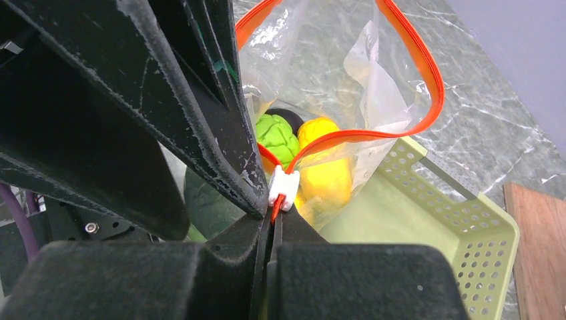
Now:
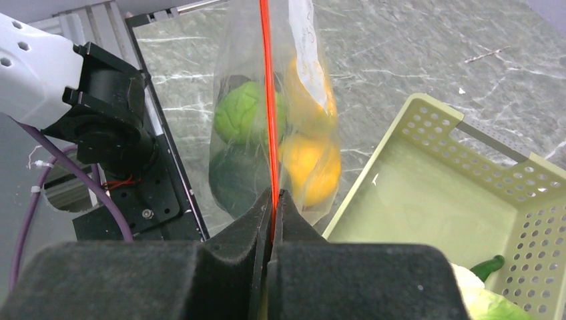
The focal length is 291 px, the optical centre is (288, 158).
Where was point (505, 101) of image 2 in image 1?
[457, 135]
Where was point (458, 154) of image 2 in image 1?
[416, 185]
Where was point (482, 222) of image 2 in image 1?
hidden
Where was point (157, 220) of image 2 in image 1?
[102, 234]
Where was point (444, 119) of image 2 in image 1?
[410, 152]
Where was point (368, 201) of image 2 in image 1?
[330, 224]
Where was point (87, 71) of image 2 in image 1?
moved
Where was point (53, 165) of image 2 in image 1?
out of view
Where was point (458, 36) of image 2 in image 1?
hidden
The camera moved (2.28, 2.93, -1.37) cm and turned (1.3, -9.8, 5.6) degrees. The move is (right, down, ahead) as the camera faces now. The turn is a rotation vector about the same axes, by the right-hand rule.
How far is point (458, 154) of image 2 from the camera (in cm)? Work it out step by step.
Match in image 1: (416, 185)
Lens distortion: small
Corrected for the turn = (416, 185) rotated by (-1.3, 9.8, -5.6) degrees = (484, 178)
Shift in x = 484 − 458 = 26 px
Pixels from centre = 484 − 288 = 196 px
Depth = (focal length × move right − pixels from centre × move ahead) / shift = (291 × 2.28 − 196 × (-1.37)) / 26 = (663.48 − (-268.52)) / 26 = 932 / 26 = 35.8 cm
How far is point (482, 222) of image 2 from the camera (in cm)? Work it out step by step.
Match in image 1: hidden, so can't triangulate
Estimated depth ≈ 36.5 cm
